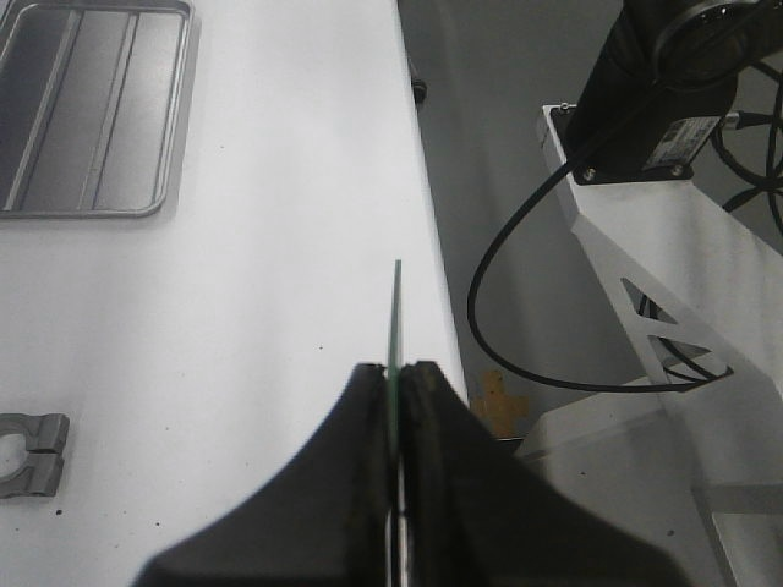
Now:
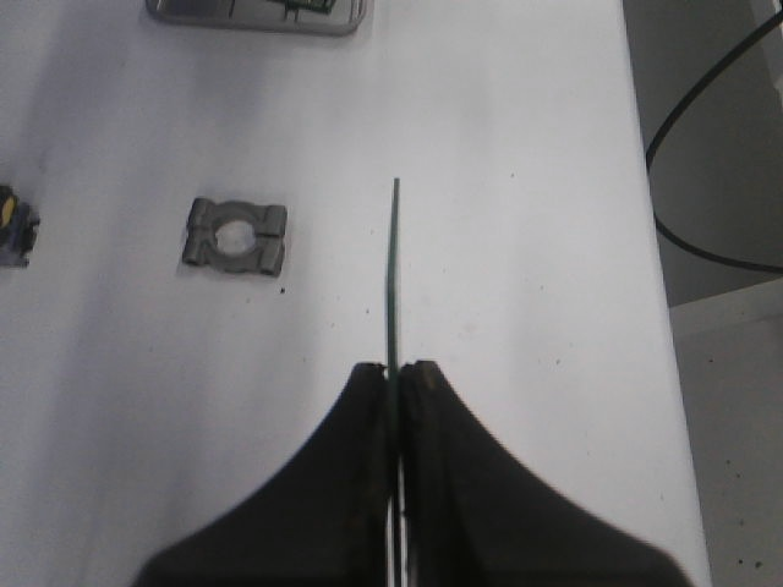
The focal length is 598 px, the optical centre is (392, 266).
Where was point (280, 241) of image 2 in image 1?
[57, 455]
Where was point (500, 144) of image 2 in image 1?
[306, 316]
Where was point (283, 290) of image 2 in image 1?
[59, 511]
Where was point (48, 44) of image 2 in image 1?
out of view
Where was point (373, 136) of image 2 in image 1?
[173, 320]
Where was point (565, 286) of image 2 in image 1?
hidden
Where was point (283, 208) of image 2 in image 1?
[62, 416]
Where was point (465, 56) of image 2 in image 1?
[271, 229]
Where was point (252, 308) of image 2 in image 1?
[22, 539]
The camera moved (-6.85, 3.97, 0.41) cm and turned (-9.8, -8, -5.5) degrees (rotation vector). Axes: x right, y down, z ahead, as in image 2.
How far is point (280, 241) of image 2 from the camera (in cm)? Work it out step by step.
Same point in image 1: (57, 455)
Lens distortion: small
Without the rotation = (57, 455) rotated by (9.8, 8, 5.5) degrees = (158, 313)
Parallax in x = 158 - 280 = -122 px
Pixels from centre = 158 - 392 = -234 px
Depth = (focal length * move right - pixels from centre * move ahead) / parallax = (598 * (-6.85) - (-234) * 0.41) / (-122) = (-4096.3 - (-95.94)) / (-122) = -4000.36 / (-122) = 32.8 cm
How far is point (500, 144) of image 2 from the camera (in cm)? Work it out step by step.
Same point in image 1: (306, 316)
Lens distortion: small
Without the rotation = (306, 316) rotated by (9.8, 8, 5.5) degrees = (391, 209)
Parallax in x = 391 - 500 = -109 px
Pixels from centre = 391 - 392 = -1 px
Depth = (focal length * move right - pixels from centre * move ahead) / parallax = (598 * (-6.85) - (-1) * 0.41) / (-109) = (-4096.3 - (-0.41)) / (-109) = -4095.89 / (-109) = 37.6 cm
